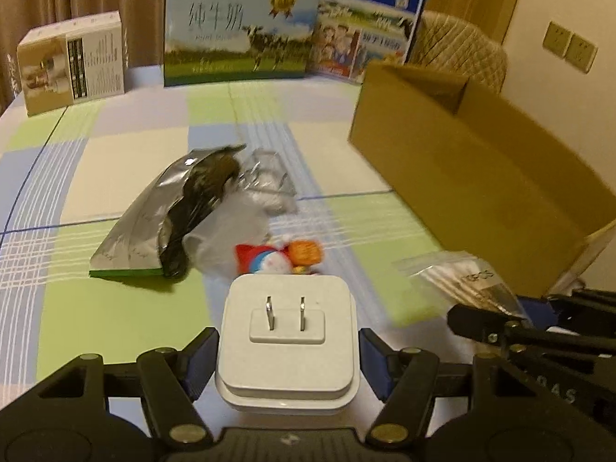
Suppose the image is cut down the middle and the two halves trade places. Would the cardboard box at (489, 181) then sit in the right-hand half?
No
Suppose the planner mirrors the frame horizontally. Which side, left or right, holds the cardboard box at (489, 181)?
Left
